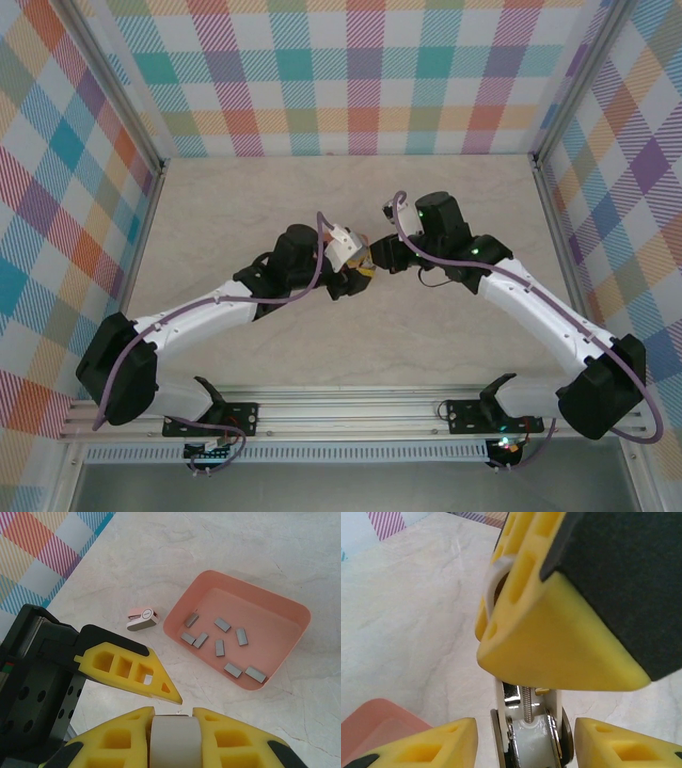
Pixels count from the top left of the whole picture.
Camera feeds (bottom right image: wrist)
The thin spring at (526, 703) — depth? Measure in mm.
78 mm.
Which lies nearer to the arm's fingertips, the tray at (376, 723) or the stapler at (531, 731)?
The stapler.
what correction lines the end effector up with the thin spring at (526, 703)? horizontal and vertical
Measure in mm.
0 mm right, 20 mm up.
